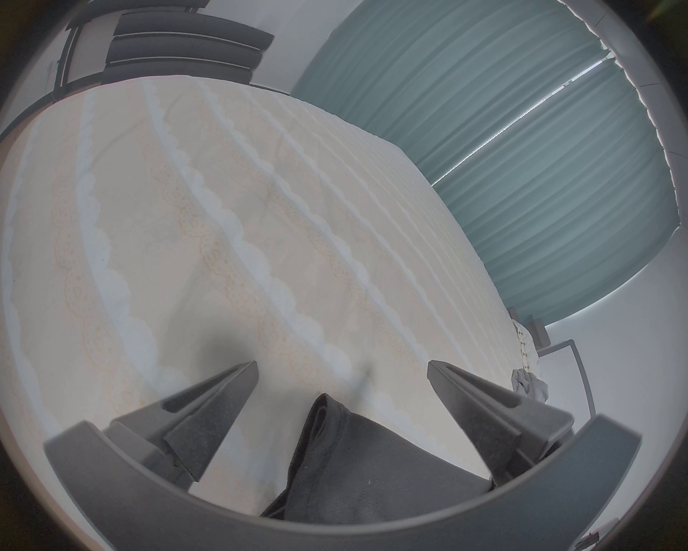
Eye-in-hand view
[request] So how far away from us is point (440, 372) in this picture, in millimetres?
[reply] About 80 millimetres.
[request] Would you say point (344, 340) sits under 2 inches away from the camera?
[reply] no
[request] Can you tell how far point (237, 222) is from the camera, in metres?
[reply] I'd say 0.116 metres.
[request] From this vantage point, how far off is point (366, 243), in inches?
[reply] 8.2 inches, roughly.
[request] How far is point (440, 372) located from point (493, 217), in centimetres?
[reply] Around 163.3 centimetres, point to point.
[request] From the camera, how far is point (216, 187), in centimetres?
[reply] Its depth is about 11.7 centimetres.
